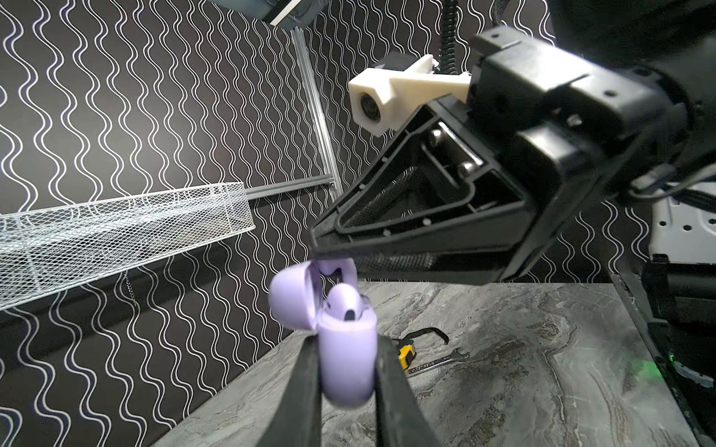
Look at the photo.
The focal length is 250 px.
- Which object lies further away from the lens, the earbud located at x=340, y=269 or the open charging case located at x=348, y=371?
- The earbud
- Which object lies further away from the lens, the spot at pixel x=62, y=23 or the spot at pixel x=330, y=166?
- The spot at pixel x=330, y=166
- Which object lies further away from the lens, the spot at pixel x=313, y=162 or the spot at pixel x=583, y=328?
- The spot at pixel x=313, y=162
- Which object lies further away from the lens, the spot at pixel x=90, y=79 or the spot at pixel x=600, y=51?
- The spot at pixel x=90, y=79
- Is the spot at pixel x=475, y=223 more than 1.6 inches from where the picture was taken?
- Yes
